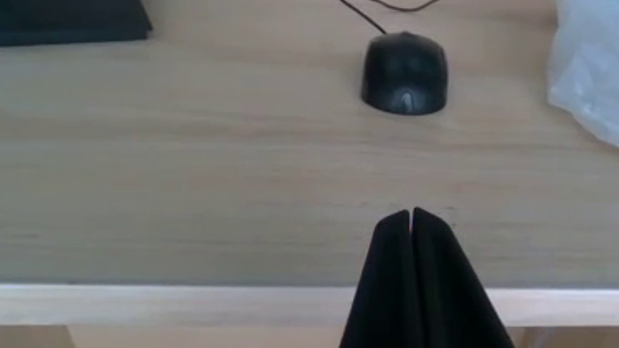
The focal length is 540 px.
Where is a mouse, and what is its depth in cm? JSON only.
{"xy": [403, 73], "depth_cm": 31.8}
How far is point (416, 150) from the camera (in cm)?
29.0
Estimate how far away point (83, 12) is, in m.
0.377
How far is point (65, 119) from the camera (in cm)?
28.8
